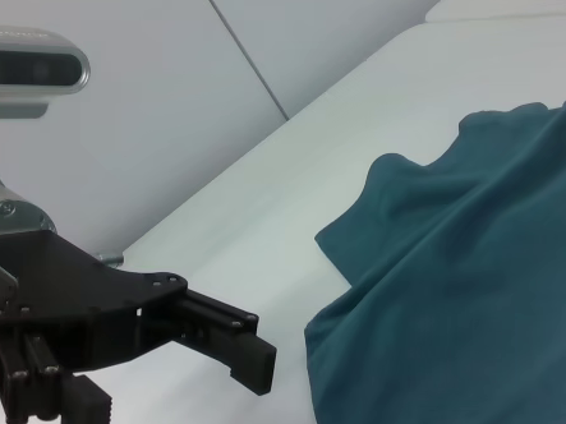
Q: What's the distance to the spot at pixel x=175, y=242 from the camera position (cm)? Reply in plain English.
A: That's 73.6 centimeters.
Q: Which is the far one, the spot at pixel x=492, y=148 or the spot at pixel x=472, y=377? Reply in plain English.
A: The spot at pixel x=492, y=148 lies farther out.
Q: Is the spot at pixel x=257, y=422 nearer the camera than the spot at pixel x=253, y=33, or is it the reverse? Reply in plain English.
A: The spot at pixel x=257, y=422.
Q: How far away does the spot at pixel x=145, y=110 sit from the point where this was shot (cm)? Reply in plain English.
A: About 81.6 centimeters.
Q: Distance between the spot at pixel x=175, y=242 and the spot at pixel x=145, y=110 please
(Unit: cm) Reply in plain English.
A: 16.5 centimeters or so.
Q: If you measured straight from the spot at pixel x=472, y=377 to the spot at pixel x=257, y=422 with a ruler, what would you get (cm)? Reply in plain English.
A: Looks like 13.1 centimeters.
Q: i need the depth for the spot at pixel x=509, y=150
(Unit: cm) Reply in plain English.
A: Close to 50.9 centimeters.
